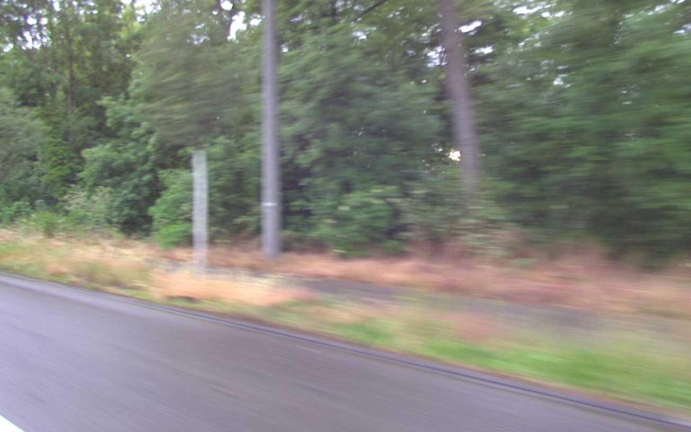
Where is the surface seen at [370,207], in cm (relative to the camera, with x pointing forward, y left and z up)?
(1348, -63, 21)

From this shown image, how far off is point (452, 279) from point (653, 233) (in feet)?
17.7

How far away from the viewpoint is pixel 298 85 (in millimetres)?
15069

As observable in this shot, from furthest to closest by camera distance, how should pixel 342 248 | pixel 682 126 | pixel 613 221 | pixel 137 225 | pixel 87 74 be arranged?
pixel 87 74 > pixel 137 225 > pixel 342 248 > pixel 613 221 > pixel 682 126

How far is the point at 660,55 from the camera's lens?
9357 millimetres

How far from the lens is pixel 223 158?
57.2ft

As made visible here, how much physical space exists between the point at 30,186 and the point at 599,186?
30286mm

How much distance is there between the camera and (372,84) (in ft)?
48.3

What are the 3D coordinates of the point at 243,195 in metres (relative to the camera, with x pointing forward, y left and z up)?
(17.90, 3.47, 0.70)

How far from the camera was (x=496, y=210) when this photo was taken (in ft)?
38.7

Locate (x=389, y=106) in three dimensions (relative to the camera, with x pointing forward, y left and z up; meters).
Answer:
(14.11, -1.17, 2.85)

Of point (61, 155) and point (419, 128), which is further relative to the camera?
point (61, 155)

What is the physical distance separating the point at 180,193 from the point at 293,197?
564cm

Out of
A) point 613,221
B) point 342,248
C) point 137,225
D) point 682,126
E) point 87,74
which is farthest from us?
point 87,74

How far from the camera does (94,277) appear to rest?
10.0m

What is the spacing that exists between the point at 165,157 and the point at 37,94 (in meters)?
11.4

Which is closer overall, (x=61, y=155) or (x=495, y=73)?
(x=495, y=73)

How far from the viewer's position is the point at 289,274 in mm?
12524

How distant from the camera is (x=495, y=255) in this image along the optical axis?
11.1 m

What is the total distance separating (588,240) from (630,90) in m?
3.18

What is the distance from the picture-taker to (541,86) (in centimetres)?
1324

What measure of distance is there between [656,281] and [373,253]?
20.5 ft

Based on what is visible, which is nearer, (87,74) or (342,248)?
(342,248)
